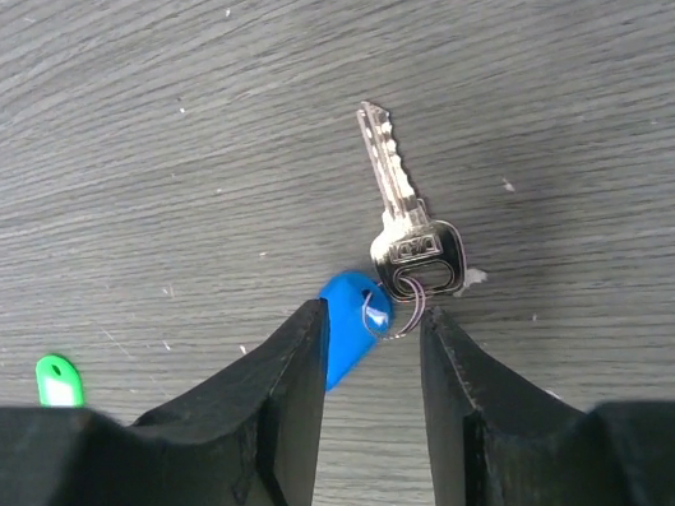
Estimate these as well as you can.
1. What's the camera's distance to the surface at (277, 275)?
I'd say 6.7 in.
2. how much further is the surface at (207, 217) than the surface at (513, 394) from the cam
The surface at (207, 217) sits 3.6 in further back.
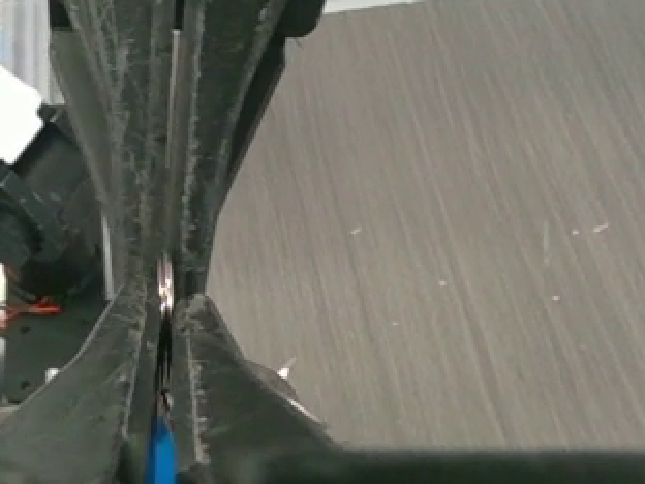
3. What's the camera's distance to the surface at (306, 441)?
I'd say 3.4 in.
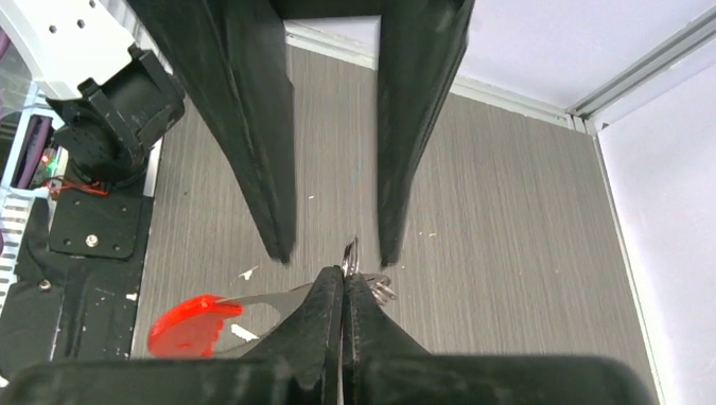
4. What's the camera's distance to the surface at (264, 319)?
I'd say 17.9 in.
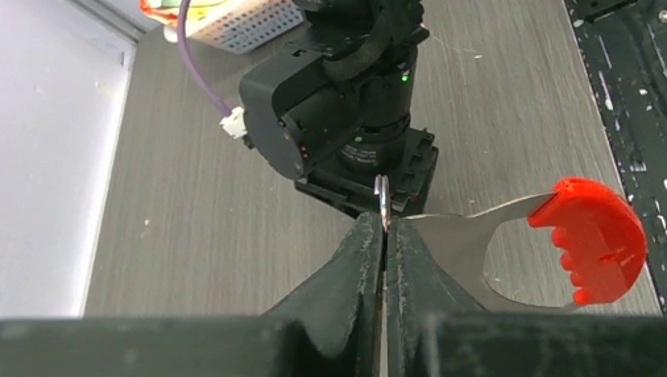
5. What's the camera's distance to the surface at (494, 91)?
I'd say 21.2 in.
